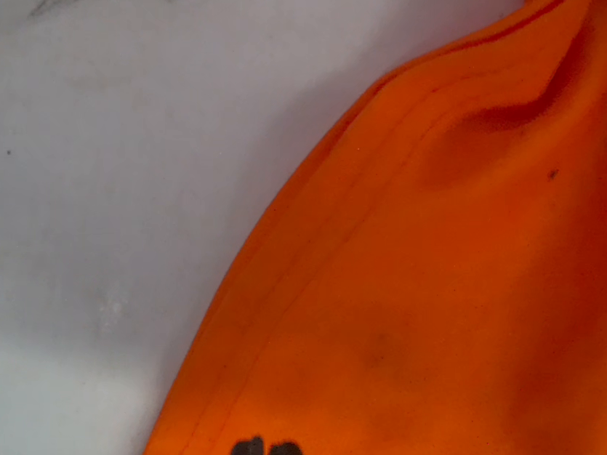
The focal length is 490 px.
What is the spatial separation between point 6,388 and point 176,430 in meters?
0.047

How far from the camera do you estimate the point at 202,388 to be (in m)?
0.129

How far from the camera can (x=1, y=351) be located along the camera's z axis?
12.8cm

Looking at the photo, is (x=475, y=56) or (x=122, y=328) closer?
(x=475, y=56)

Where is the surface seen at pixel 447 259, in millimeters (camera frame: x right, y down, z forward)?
(33, 7, 119)

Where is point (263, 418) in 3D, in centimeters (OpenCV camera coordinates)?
(-1.1, 4.6, 13.2)

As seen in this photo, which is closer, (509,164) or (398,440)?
(509,164)

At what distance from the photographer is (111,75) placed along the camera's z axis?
0.114 metres

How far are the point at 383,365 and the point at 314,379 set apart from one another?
0.018 meters

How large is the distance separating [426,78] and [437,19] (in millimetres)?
15

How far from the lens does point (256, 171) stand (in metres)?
0.120

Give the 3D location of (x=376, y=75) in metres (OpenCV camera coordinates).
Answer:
(0.017, -0.034, 0.115)

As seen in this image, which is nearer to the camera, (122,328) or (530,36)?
(530,36)

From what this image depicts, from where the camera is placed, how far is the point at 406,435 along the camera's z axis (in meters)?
0.129

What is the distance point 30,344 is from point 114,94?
0.066 m

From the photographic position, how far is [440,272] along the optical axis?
0.394 feet

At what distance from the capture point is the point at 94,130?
117 mm

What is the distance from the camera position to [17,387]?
13.0cm

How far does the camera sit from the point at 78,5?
11.1cm

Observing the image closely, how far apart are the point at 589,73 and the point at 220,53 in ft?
0.265

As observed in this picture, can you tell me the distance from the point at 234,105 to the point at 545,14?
0.226 feet
